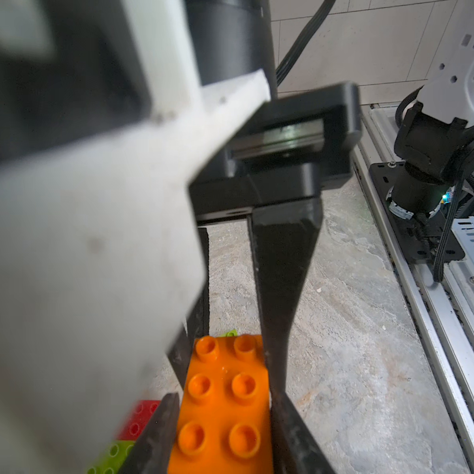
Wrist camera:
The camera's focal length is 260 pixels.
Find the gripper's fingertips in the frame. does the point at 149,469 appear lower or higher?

lower

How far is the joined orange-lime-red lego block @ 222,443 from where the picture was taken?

7.8cm

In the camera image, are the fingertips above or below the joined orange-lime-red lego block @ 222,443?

above

